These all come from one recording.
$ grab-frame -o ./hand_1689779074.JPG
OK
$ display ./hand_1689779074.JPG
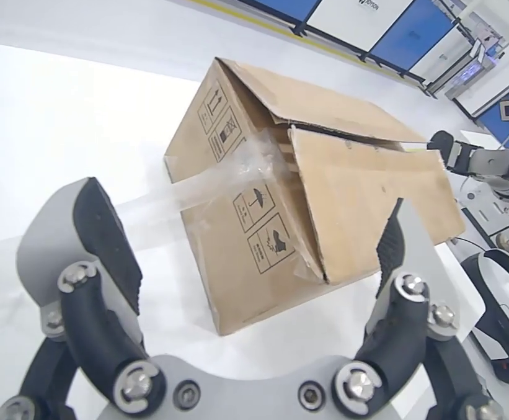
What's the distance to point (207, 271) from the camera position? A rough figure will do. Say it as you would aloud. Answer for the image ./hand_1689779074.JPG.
Thirty-two centimetres

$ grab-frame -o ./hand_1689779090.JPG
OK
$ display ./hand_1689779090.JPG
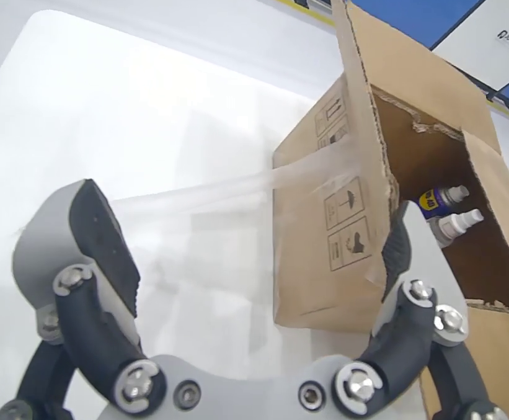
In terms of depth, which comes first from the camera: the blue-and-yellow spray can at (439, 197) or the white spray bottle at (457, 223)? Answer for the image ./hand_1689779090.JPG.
The white spray bottle

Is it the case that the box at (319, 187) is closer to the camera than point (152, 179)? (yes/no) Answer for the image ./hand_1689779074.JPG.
Yes

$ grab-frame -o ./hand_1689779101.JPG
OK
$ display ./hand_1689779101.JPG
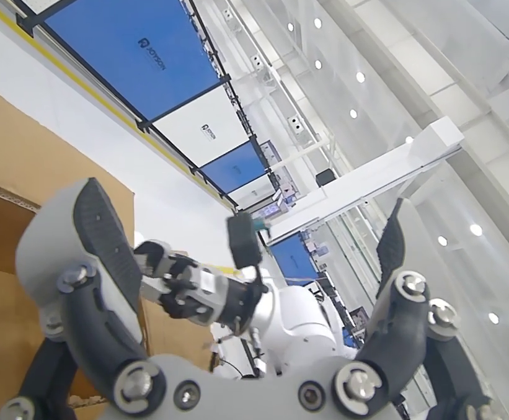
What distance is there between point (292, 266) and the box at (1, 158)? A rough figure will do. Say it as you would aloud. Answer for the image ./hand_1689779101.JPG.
Six hundred ninety-three centimetres

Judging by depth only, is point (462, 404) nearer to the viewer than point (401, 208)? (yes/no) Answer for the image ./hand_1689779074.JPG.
Yes

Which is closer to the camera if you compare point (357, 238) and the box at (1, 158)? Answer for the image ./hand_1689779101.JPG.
The box at (1, 158)

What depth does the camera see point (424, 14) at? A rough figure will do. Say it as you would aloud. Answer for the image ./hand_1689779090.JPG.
Two hundred thirty-nine centimetres

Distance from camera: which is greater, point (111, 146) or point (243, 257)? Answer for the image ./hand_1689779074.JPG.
Point (111, 146)

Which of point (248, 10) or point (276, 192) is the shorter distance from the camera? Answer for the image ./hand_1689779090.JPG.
Point (276, 192)

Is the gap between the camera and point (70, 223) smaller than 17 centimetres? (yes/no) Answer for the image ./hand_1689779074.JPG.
Yes

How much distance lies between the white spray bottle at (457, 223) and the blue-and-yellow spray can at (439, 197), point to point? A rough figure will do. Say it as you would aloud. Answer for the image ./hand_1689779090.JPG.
Seven centimetres

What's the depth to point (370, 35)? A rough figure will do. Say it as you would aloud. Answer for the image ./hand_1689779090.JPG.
Thirty-five centimetres

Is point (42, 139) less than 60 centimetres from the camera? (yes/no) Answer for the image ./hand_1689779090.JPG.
Yes

